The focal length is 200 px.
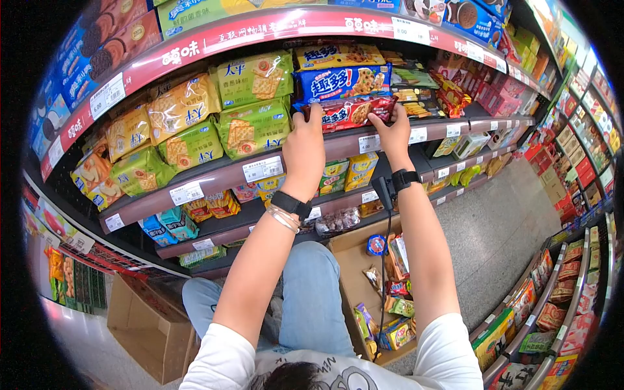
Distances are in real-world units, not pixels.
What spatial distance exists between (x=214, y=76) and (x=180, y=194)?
0.24 metres

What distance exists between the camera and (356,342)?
2.006 ft

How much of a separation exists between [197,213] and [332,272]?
0.47 metres

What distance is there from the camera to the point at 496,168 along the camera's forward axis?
110.1 cm

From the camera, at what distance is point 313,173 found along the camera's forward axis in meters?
0.31

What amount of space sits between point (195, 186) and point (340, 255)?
32.95 inches

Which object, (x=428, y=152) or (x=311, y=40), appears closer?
(x=311, y=40)

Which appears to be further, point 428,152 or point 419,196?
point 428,152

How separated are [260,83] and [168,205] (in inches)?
12.62

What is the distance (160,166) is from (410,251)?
50.4cm

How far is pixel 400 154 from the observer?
1.157 ft

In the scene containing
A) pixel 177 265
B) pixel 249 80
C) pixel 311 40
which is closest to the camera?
pixel 249 80

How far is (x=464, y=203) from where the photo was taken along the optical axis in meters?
1.19

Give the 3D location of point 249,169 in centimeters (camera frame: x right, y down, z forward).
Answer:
(-15.0, -5.1, 37.3)

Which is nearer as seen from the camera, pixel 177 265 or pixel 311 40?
pixel 311 40

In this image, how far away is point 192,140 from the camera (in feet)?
1.01

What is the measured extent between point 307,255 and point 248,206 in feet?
0.99

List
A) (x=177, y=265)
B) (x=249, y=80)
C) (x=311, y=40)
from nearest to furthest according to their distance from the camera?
(x=249, y=80) < (x=311, y=40) < (x=177, y=265)

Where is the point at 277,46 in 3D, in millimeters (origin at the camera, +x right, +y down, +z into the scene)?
(-87, -267, 282)

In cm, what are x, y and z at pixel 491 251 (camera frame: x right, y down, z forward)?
(117.1, 39.5, 101.5)

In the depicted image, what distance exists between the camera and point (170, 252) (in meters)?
0.55

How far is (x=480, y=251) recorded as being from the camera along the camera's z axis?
102.4cm

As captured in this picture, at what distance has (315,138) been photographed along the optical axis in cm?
30.5
